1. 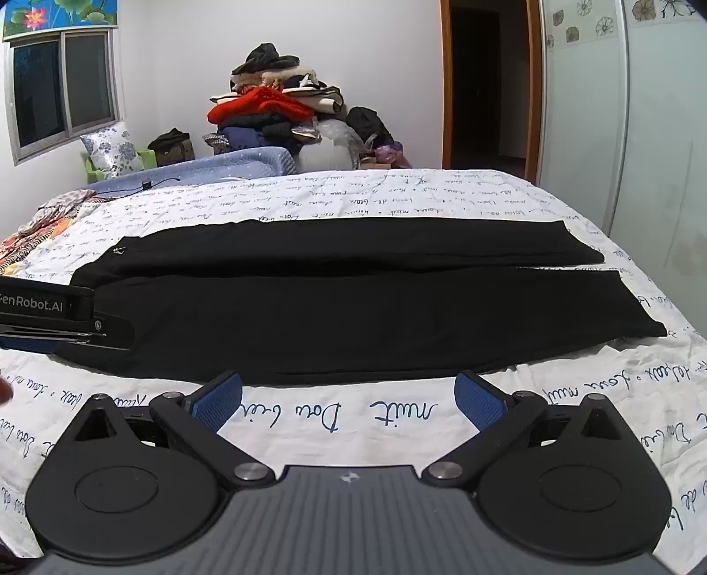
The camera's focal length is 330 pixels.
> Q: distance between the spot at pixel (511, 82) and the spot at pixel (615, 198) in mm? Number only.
3099
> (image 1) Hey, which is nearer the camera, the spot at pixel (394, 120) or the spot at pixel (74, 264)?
spot at pixel (74, 264)
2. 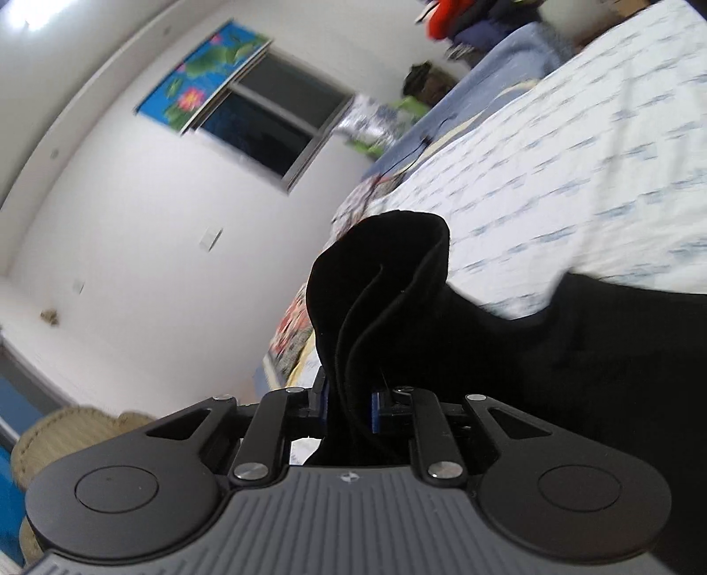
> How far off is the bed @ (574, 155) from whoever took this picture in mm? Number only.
290
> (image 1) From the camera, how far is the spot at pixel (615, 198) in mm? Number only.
688
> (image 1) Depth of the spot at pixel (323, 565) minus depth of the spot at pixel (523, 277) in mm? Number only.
-302
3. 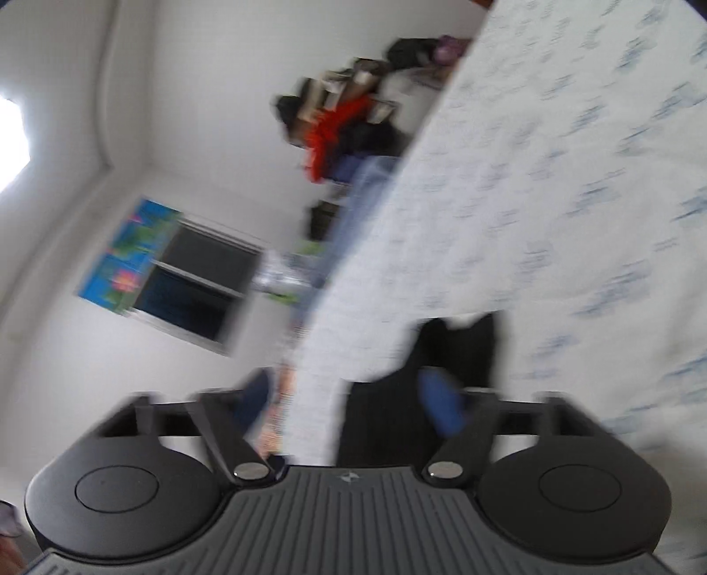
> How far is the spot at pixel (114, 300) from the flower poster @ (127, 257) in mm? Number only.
472
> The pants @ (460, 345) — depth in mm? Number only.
220
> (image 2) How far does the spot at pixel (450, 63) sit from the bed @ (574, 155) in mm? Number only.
2730
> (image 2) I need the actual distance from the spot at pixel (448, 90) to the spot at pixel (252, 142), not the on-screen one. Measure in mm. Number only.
1690
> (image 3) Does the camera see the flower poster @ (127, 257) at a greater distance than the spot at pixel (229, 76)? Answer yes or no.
Yes
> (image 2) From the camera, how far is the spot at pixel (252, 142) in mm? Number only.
2335
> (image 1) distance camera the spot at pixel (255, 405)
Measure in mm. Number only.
233
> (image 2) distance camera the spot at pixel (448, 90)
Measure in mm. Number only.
2320
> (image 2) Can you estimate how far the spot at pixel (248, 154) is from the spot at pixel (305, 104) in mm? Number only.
665
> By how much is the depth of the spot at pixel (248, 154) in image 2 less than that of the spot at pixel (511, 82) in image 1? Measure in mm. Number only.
425
